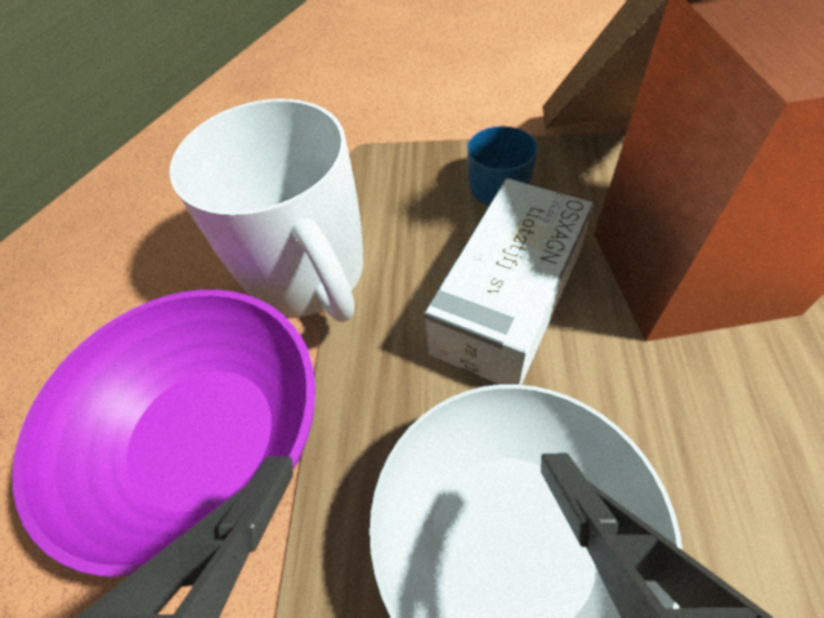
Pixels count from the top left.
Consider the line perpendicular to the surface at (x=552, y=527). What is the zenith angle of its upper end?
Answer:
0 deg
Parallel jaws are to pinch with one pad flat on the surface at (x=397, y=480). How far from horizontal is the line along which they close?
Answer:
23 deg
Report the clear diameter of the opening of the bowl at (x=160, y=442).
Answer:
110 millimeters
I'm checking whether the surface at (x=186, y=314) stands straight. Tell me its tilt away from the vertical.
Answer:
29 deg
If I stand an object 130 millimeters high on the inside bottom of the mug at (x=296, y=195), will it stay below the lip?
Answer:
No
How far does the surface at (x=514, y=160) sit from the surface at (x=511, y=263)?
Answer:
109 millimeters
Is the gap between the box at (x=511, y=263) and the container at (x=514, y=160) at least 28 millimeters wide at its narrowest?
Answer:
No
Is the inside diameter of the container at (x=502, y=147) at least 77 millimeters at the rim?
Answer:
No
